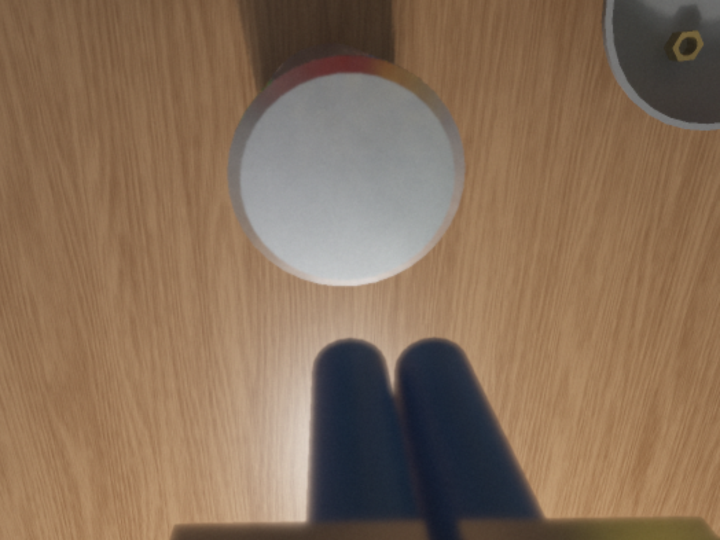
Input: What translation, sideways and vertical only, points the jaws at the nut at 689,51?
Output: 16.3 cm to the right and 5.6 cm up
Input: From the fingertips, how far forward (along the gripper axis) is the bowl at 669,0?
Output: about 18.5 cm
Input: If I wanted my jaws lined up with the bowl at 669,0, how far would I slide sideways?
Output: 15.1 cm to the right
